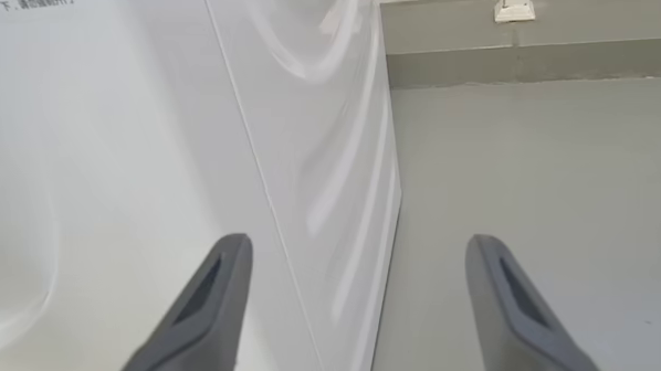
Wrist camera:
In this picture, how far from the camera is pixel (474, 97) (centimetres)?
about 90.7 centimetres
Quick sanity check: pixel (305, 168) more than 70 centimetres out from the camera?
no
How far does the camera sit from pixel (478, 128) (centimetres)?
about 82.8 centimetres
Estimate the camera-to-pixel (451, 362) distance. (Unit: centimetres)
about 53.4 centimetres
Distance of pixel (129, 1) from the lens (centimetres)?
about 17.1 centimetres
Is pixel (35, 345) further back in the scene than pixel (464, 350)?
no
